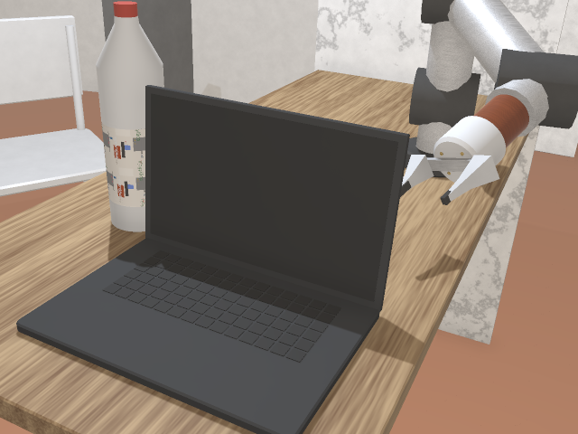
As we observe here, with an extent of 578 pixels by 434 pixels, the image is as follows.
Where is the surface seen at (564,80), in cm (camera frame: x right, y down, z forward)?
(37.6, -18.5, 84.6)

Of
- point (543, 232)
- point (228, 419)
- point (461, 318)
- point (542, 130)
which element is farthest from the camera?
point (542, 130)

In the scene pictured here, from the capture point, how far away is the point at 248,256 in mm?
791

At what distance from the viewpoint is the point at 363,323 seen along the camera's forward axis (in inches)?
27.71

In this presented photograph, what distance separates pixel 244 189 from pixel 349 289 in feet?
0.579

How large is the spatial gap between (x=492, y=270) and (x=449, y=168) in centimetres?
112.1

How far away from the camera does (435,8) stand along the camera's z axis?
99.9 centimetres

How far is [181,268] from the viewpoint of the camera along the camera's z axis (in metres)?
0.790

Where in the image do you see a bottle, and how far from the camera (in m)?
(126, 113), 0.822 m

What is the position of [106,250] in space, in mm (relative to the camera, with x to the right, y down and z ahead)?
(-250, 46, 849)

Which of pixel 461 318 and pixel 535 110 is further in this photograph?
pixel 461 318

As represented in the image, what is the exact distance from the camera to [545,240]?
2594mm

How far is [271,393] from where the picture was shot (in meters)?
0.596

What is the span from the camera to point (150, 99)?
0.790 m

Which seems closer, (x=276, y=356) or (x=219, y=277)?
(x=276, y=356)

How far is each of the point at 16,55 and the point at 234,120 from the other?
1568 millimetres

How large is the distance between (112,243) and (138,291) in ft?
0.499

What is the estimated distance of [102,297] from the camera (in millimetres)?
730
